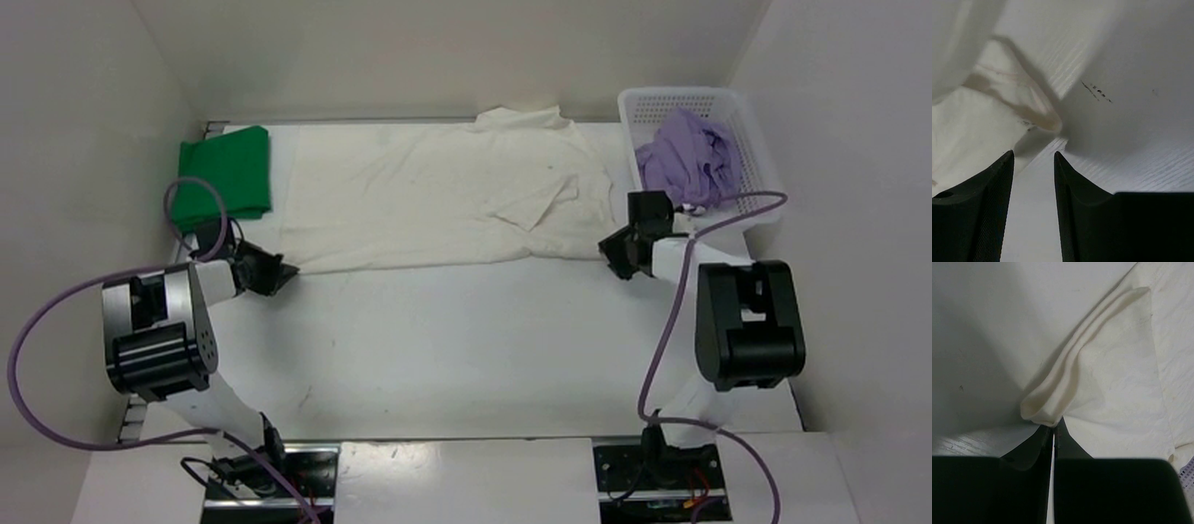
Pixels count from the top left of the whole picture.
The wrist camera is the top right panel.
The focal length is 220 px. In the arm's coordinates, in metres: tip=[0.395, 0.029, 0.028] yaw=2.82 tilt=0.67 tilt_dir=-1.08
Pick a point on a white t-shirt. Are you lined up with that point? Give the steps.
White t-shirt: at (960, 136)
Where the gripper would land if lowered straight down: (1042, 148)
Offset right in the image ≈ -0.078 m
Offset up in the image ≈ -0.006 m (measured in the arm's xy plane; from this camera angle, the point appears above the landing spot)
Image right, in the arm's axes = (cos(yaw), sin(yaw)) = (cos(2.82), sin(2.82)) = (-0.949, 0.316)
Image up, in the arm's axes = (-sin(yaw), cos(yaw)) = (-0.316, -0.949)
Move = offset right * image right + offset up * image up = -0.078 * (-0.949, 0.316) + (-0.006) * (-0.316, -0.949) = (0.076, -0.019) m
Goal = tip + move = (0.395, 0.029) + (0.076, -0.019) = (0.471, 0.010) m
Distance to move = sqrt(0.076^2 + (-0.019)^2) = 0.078 m
Lined up (within 0.02 m)? 0.078 >= 0.02, so no
